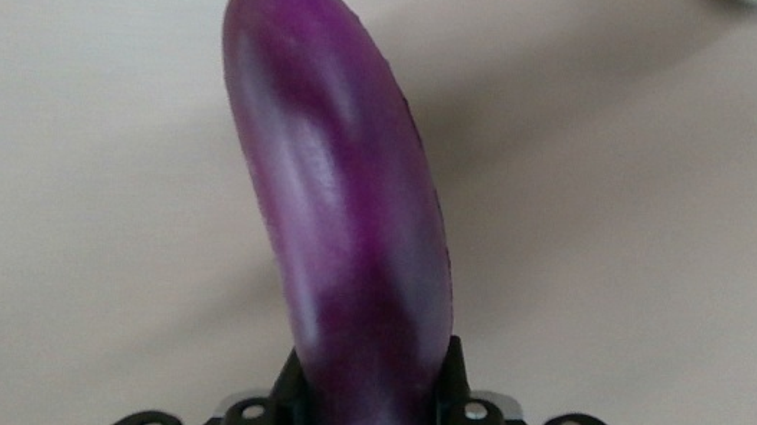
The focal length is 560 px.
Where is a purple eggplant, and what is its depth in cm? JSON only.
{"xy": [332, 150], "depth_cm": 10.2}
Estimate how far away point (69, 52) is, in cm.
21.9
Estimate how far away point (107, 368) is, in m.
0.250
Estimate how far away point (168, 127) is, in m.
0.231
